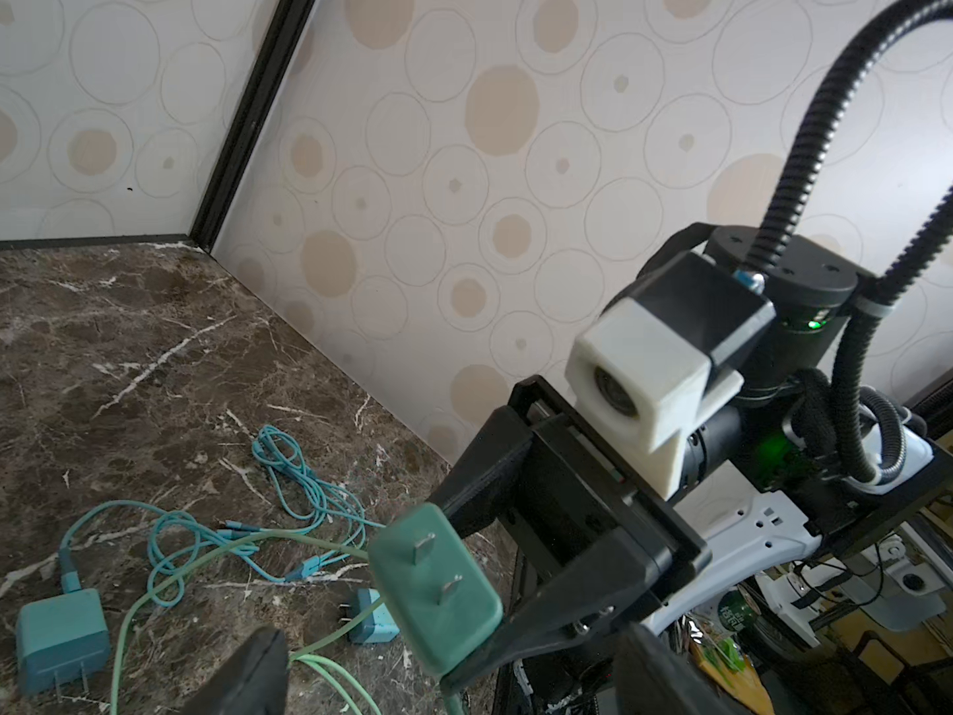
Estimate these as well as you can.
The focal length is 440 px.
Project the fingertip-to-plug located at <60, 631> vector onto the approach axis: how long is it in inches? Answer in a sentence. I'd say 4.9 inches.
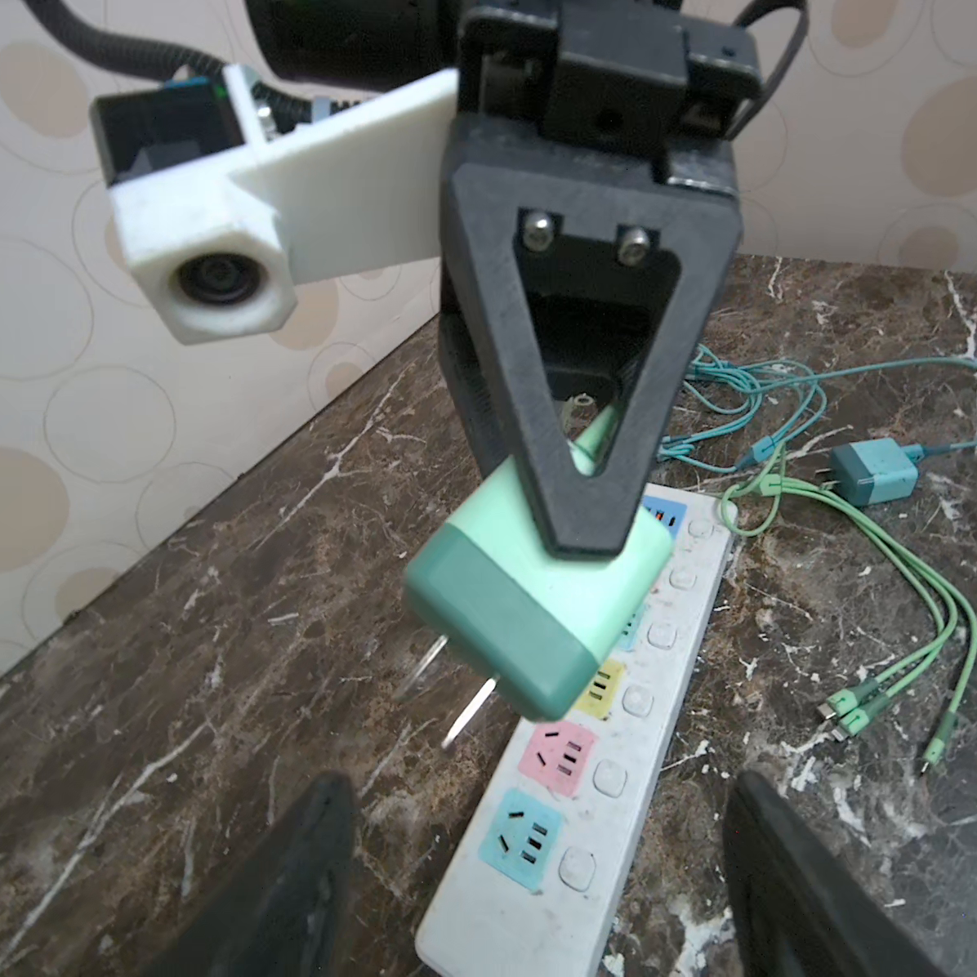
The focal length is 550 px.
Project the fingertip-to-plug located at <874, 471> vector onto the approach axis: how long is it in inches? Answer in a sentence. I'd say 11.3 inches.
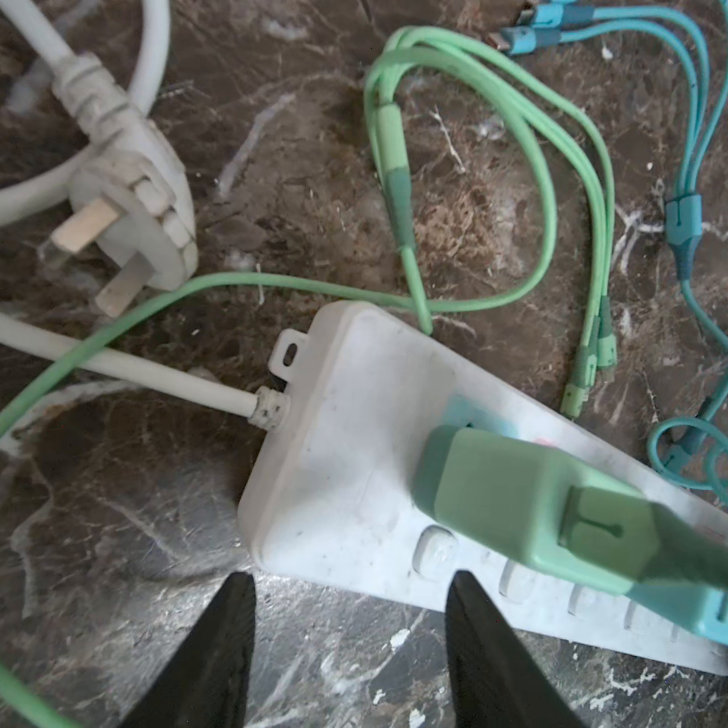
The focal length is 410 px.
Project the fingertip-to-mint green plug located at <494, 483> vector onto the approach axis: how long is it in inches? Answer in a sentence. I'd say 0.8 inches.
